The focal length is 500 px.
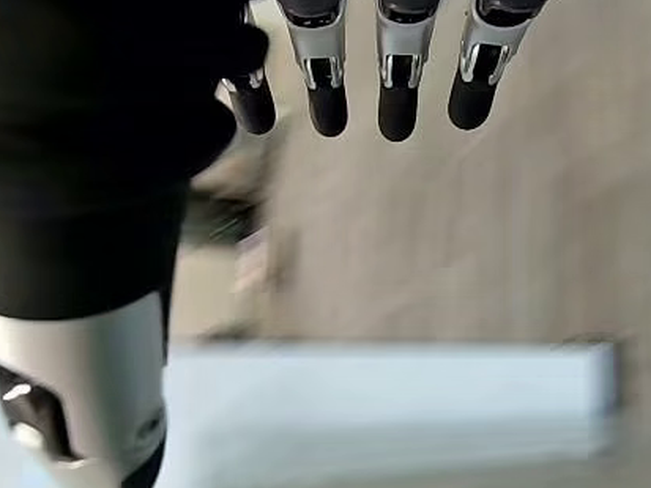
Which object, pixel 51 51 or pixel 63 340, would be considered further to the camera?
pixel 63 340

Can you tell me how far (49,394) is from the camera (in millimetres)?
127

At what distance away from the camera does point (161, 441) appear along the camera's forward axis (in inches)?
6.16

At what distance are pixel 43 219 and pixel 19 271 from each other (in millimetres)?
11

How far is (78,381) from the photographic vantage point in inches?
4.91

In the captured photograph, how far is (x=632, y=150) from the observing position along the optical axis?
87.2 centimetres

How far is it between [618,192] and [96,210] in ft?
3.262

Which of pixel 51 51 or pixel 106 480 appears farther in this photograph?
pixel 106 480

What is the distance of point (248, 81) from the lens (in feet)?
0.583

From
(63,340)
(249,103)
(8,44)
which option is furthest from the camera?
(249,103)

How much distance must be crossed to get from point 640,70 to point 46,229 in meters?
1.063

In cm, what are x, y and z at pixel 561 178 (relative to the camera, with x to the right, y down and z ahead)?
(46.0, -12.8, 94.5)

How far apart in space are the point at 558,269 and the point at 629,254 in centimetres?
12.5

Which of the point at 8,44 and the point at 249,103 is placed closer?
the point at 8,44

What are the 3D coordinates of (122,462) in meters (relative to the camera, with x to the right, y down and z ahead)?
(-0.058, 0.063, 0.145)

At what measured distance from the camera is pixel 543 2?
0.265ft

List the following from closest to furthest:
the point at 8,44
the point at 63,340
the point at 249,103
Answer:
the point at 8,44, the point at 63,340, the point at 249,103

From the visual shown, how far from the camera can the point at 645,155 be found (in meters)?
0.860

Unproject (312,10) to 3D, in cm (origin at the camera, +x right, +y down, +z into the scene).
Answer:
(-0.4, -7.5, 16.5)

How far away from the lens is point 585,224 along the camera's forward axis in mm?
909

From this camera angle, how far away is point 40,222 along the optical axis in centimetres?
6.3

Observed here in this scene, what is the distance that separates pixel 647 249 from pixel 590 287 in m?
0.115
